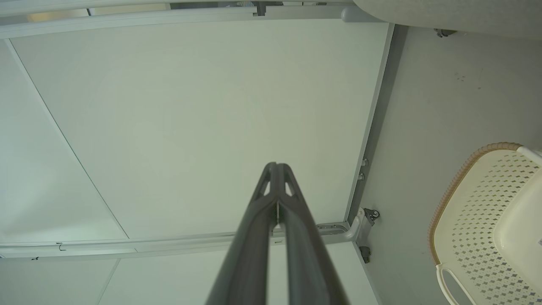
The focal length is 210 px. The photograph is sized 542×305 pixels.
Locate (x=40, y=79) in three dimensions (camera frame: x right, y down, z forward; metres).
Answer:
(-0.763, -0.239, 0.651)

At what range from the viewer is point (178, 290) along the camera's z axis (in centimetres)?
87.7

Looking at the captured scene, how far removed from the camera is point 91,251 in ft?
3.416

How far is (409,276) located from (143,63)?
1.169m

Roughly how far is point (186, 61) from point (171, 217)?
2.446ft

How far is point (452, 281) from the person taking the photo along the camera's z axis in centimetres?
54.2

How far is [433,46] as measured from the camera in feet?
1.867

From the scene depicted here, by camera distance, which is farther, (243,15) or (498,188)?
(243,15)

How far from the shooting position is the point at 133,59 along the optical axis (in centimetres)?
64.8

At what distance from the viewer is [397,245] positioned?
2.608ft

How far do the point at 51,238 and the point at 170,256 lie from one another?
26.32 inches

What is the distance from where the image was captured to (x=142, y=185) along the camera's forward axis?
0.909m

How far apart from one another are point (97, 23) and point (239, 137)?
0.560 metres

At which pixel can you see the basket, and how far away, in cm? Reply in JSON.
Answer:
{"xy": [487, 224], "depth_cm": 41.1}

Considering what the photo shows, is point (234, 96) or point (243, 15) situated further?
point (234, 96)

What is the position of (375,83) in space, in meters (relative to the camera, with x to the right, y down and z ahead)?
(0.375, -0.244, 0.736)

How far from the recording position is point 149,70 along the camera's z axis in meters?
0.669
